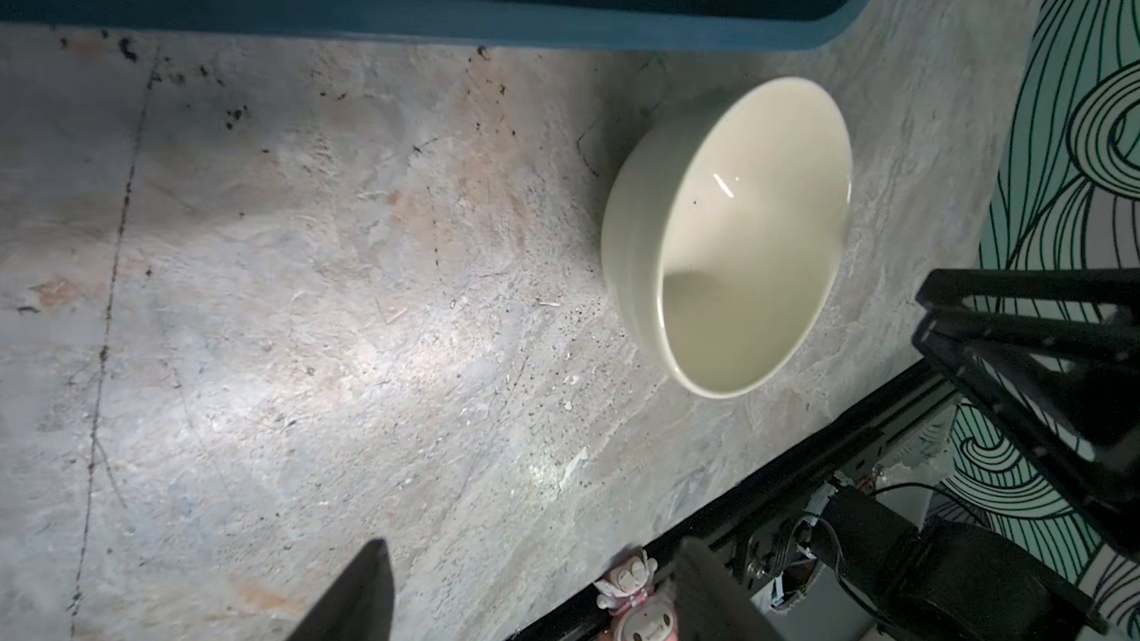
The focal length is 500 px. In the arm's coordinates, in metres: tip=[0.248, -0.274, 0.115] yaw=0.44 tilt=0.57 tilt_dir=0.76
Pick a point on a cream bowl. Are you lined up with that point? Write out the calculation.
Cream bowl: pixel (739, 230)
Going straight down, the gripper lands at: (374, 350)
Gap right in the image ≈ 0.171 m
Gap up in the image ≈ 0.028 m
Image right, in the arm's axes = (cos(yaw), sin(yaw)) = (cos(0.44), sin(0.44)) = (0.905, 0.426)
Image up, in the arm's axes = (-sin(yaw), cos(yaw)) = (-0.426, 0.905)
Move = gap right · image right + gap up · image up = 0.171 · (0.905, 0.426) + 0.028 · (-0.426, 0.905) = (0.143, 0.098) m
Goal = tip + move = (0.248, -0.274) + (0.143, 0.098) = (0.391, -0.176) m
Distance to move = √(0.143² + 0.098²) = 0.173 m
Lined up (within 0.02 m)? 0.173 ≥ 0.02, so no
